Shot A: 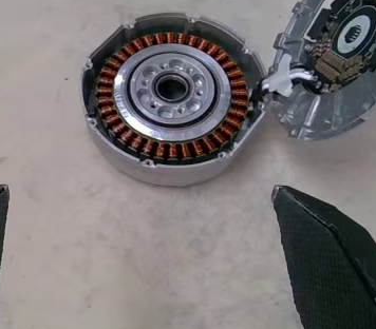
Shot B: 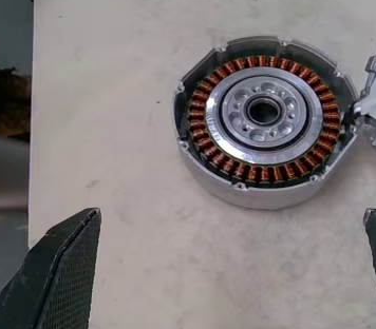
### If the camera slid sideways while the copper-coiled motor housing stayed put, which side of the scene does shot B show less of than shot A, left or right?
right

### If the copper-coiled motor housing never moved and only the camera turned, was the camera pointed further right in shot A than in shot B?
yes

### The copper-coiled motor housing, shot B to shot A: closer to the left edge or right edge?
left edge

